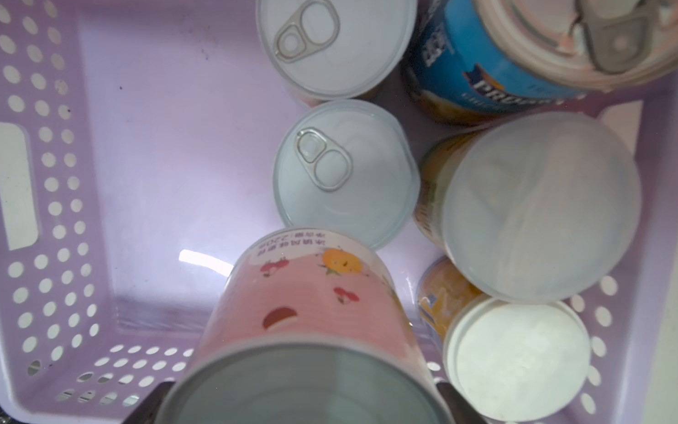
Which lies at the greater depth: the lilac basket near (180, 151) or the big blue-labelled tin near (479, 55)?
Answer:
the lilac basket
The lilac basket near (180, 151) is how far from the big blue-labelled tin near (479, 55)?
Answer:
197 millimetres
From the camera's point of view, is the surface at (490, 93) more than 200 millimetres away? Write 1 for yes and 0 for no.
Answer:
0
